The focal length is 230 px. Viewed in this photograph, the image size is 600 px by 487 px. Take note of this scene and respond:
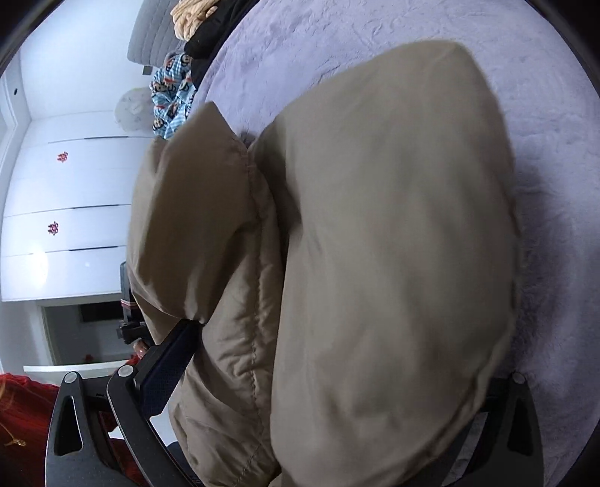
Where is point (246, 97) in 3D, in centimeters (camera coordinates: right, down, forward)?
(-6.6, -21.8, 26.5)

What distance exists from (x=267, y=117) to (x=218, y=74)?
0.323m

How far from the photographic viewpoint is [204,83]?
0.435 meters

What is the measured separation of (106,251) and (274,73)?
6.882 ft

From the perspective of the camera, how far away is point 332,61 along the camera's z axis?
5.21 inches

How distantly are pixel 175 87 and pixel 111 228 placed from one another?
1544 millimetres

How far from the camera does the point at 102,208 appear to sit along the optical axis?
5.035ft

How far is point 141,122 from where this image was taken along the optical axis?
5.178 feet

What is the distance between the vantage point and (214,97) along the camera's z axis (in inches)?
15.40

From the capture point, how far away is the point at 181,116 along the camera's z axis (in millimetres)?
607

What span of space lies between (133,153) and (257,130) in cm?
235.6

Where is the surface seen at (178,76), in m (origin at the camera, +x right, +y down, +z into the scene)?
(-0.445, -0.687, 0.612)

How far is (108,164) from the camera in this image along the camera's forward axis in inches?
62.61

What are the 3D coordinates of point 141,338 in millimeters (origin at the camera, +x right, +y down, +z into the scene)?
(-214, 119, 259)

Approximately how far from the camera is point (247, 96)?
0.260 meters

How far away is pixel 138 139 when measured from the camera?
1.794 metres

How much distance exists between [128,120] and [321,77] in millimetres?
2361
